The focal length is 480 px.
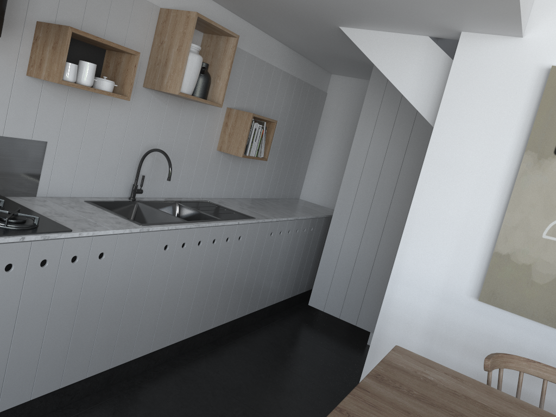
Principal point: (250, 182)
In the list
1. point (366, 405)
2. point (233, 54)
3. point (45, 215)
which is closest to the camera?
point (366, 405)

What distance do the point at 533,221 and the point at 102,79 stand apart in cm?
225

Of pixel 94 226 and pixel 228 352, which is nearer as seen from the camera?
pixel 94 226

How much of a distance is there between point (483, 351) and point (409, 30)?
183 cm

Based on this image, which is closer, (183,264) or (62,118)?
(62,118)

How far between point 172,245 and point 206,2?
167 centimetres

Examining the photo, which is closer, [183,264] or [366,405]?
[366,405]

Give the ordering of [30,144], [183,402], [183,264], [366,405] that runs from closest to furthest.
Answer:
[366,405], [30,144], [183,402], [183,264]

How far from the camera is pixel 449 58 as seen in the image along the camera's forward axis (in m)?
2.78

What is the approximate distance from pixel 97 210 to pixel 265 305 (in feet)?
6.16

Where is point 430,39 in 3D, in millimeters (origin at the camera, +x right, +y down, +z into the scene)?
(1066, -846, 2841)

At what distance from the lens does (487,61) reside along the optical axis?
2531 millimetres

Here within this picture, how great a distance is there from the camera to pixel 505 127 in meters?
2.48

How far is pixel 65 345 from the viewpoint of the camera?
7.22 ft

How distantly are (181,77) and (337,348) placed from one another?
243 centimetres

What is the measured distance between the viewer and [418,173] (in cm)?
385

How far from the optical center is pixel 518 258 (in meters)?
2.38

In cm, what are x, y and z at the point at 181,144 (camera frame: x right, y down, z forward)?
(-49, -27, 340)

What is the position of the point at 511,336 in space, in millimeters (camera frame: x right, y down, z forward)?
(1329, 782, 2434)

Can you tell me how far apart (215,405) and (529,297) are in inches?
67.4

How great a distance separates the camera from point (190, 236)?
110 inches

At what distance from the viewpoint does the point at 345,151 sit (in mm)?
5086

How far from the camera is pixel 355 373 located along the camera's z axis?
343cm
